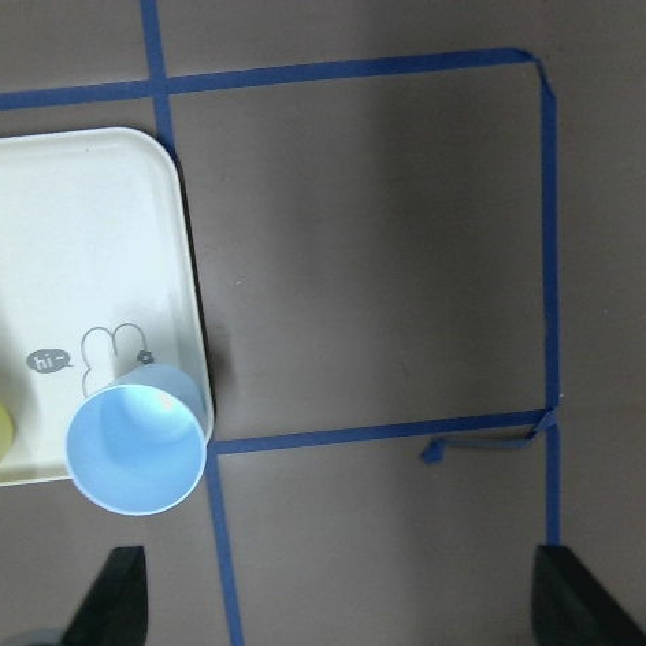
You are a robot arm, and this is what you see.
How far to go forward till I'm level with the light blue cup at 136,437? Roughly 0.253 metres
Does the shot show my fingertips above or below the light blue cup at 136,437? Below
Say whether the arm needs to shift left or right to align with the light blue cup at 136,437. Left
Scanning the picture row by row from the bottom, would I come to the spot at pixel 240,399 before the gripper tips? No
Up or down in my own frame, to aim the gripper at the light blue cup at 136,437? Down
